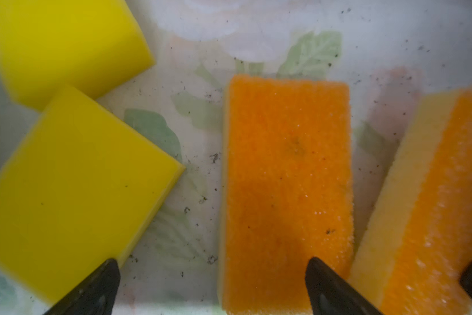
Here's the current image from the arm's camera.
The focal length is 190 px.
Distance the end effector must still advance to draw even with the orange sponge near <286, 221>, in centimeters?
1.4 cm.
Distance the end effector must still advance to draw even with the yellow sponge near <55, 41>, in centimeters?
4.7 cm.
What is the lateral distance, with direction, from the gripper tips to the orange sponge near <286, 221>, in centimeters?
Right 3.8 cm.
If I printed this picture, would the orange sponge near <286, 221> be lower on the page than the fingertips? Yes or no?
No.
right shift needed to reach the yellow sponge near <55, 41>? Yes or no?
No.
